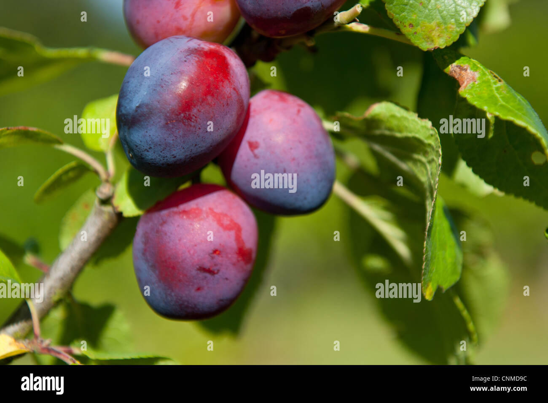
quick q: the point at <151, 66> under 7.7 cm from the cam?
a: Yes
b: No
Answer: b: No
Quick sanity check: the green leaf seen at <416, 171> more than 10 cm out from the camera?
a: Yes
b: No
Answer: a: Yes
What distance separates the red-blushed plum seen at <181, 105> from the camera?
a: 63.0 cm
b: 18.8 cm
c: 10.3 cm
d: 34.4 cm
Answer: b: 18.8 cm
